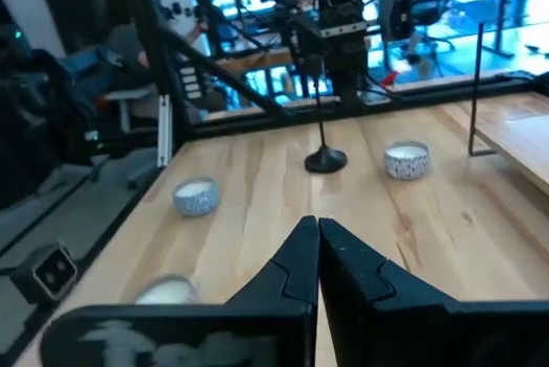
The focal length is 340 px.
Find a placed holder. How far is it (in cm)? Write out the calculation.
Position in the image: (196, 192)
Endpoints: (173, 197), (218, 197)
Apparent size = 218 - 173 = 45 px
Real size ≈ 6.0 cm
Distance from the camera = focal length × real size / apparent size = 340 × 6.0 / 45 = 45.3 cm
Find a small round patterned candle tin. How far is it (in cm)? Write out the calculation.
Position in the image: (405, 154)
Endpoints: (385, 160), (429, 160)
Apparent size = 429 - 385 = 44 px
Real size ≈ 5.7 cm
Distance from the camera = focal length × real size / apparent size = 340 × 5.7 / 44 = 44.0 cm
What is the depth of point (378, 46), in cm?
51.1
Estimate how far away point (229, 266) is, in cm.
37.3
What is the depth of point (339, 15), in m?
0.49
